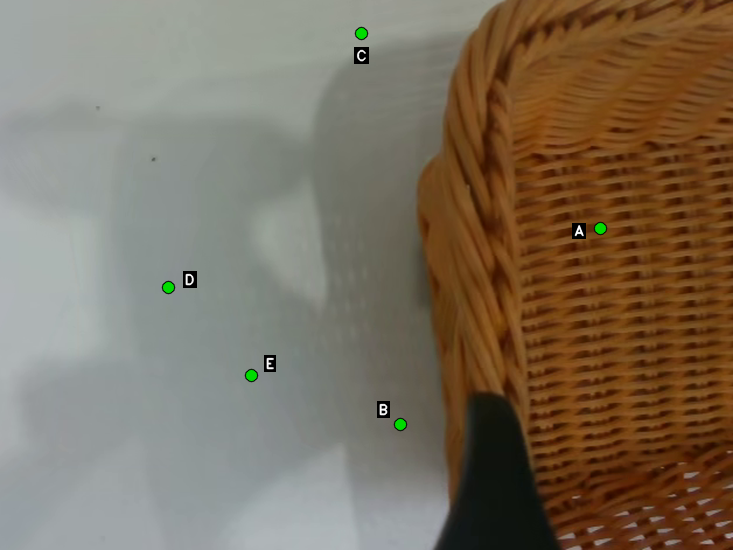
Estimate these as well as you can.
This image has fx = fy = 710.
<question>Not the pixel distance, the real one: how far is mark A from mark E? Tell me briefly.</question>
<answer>Around 13.7 centimetres, point to point.</answer>
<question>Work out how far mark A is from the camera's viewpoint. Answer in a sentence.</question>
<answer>Mark A sits about 26.3 centimetres away.</answer>
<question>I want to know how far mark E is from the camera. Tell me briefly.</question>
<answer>24.5 centimetres or so.</answer>
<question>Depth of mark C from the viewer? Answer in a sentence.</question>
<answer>That's 24.9 centimetres.</answer>
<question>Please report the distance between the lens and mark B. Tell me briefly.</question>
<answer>26.1 centimetres.</answer>
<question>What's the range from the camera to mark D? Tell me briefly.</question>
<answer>23.6 centimetres, roughly.</answer>
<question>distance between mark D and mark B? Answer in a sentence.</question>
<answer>It's about 9.6 centimetres.</answer>
